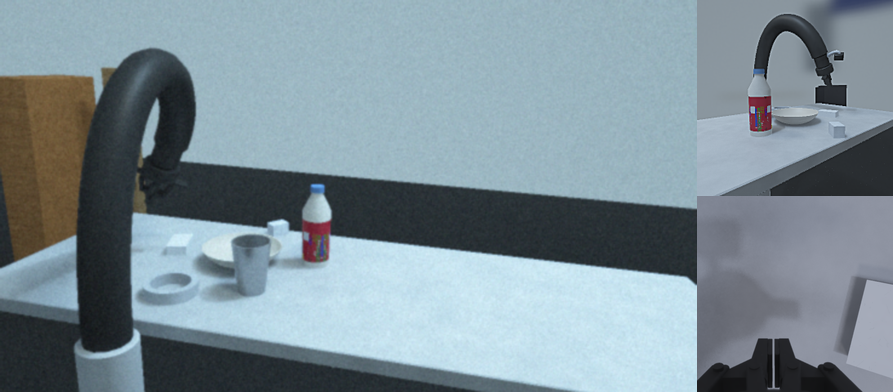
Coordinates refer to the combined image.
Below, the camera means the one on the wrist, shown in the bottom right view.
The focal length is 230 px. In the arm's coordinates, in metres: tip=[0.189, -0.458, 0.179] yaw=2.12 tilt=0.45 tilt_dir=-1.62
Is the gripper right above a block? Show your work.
Block: at (880, 331)
Going straight down, the gripper lands at: (815, 320)
Offset right in the image ~ 0.060 m
Offset up in the image ~ -0.002 m
Image right, in the arm's axes = (cos(yaw), sin(yaw)) = (cos(2.12), sin(2.12)) = (-0.522, 0.853)
Image up, in the arm's axes = (-sin(yaw), cos(yaw)) = (-0.853, -0.522)
Move = offset right * image right + offset up * image up = 0.060 * (-0.522, 0.853) + (-0.002) * (-0.853, -0.522) = (-0.030, 0.052) m
New position = tip + move = (0.189, -0.458) + (-0.030, 0.052) = (0.159, -0.406) m
Distance to move = sqrt((-0.030)**2 + 0.052**2) = 0.060 m
Lined up (within 0.02 m)? 0.060 >= 0.02, so no
